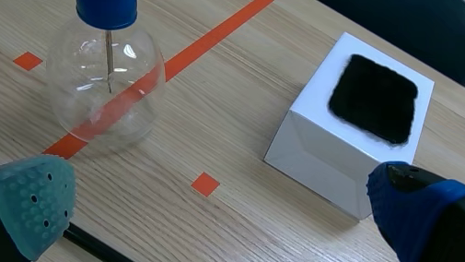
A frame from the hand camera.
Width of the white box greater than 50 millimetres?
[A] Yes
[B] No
A
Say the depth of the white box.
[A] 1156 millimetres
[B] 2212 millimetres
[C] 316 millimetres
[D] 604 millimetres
C
